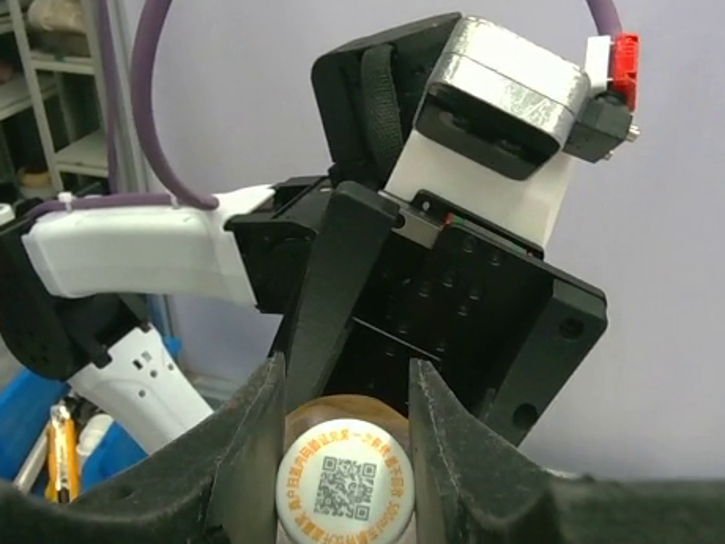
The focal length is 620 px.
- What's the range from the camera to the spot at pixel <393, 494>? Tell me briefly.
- About 12.2 cm from the camera.
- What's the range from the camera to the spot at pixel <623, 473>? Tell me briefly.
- About 76.4 cm from the camera.
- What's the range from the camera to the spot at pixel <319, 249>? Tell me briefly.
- About 19.6 cm from the camera.
